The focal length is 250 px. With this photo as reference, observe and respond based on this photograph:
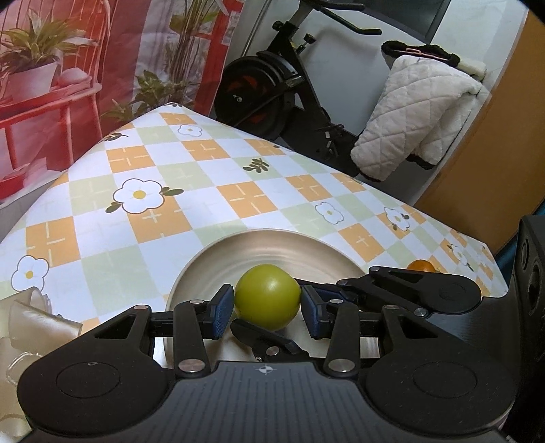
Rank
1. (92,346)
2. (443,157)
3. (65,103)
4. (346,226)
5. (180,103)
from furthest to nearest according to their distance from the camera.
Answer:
(180,103) > (443,157) > (65,103) > (346,226) > (92,346)

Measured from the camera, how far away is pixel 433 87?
561 millimetres

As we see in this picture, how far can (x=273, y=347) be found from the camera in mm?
123

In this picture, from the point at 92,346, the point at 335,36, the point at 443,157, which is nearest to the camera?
the point at 92,346

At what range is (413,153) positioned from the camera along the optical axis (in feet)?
2.429

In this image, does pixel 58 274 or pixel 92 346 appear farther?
pixel 58 274

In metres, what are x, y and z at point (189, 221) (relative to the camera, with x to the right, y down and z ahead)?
(-0.075, -0.010, 0.242)

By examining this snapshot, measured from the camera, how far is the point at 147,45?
54.5cm

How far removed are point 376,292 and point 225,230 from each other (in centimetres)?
15.8

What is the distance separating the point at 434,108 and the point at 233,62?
954mm

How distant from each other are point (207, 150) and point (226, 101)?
1.015 meters

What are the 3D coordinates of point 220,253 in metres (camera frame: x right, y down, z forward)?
(-0.037, 0.017, 0.203)

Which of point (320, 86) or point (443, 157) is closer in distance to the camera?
point (443, 157)

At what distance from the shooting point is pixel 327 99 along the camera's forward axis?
1.193 m

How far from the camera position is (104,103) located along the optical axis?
57.1cm

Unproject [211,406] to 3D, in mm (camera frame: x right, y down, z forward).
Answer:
(-12, 38, 45)

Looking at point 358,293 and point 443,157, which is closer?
point 358,293

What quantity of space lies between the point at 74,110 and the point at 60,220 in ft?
1.861

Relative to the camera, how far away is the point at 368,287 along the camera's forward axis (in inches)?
6.06

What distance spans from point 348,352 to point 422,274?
4.54 inches

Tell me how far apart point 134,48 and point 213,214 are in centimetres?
66.0

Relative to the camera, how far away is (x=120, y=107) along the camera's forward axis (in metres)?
0.631

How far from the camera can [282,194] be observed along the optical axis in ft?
1.078
